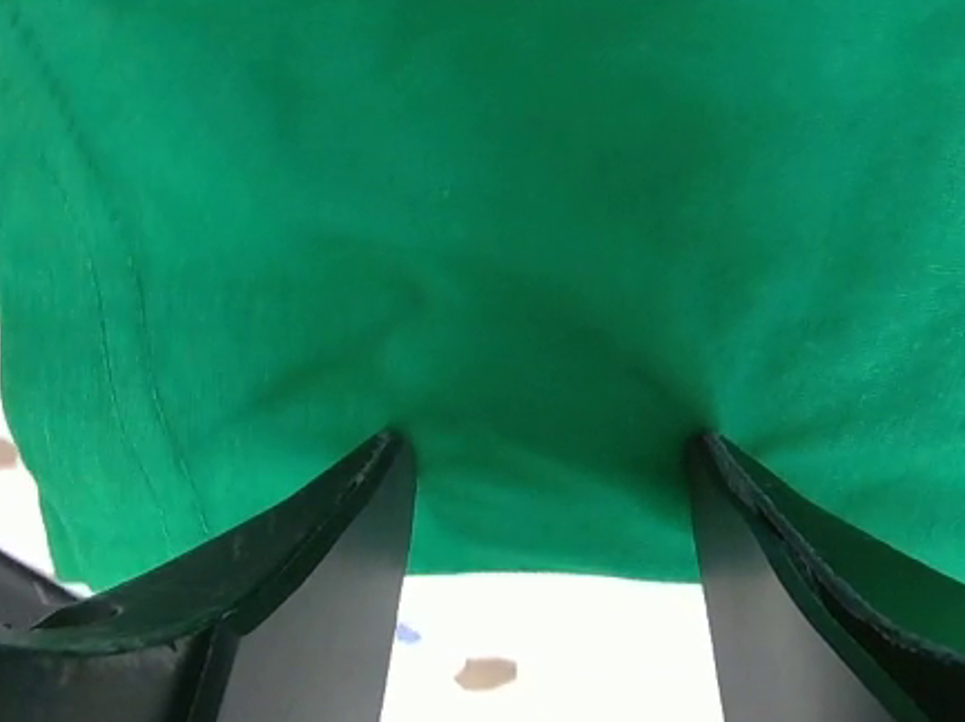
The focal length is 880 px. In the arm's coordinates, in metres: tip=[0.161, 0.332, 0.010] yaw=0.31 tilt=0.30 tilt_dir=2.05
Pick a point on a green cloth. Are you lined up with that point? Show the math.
Green cloth: at (540, 132)
Spot straight below the gripper: (546, 446)
Error right in the image ≈ -0.001 m
Error up in the image ≈ 0.055 m
Image right, in the arm's axes = (cos(yaw), sin(yaw)) = (cos(0.31), sin(0.31)) = (0.952, 0.305)
Image up, in the arm's axes = (-sin(yaw), cos(yaw)) = (-0.305, 0.952)
Move = error right · image right + error up · image up = -0.001 · (0.952, 0.305) + 0.055 · (-0.305, 0.952) = (-0.018, 0.052) m
Goal = tip + move = (0.161, 0.332) + (-0.018, 0.052) = (0.143, 0.384) m
Length of the move = √((-0.018)² + 0.052²) = 0.055 m
Lined up (within 0.02 m)? 0.055 ≥ 0.02, so no
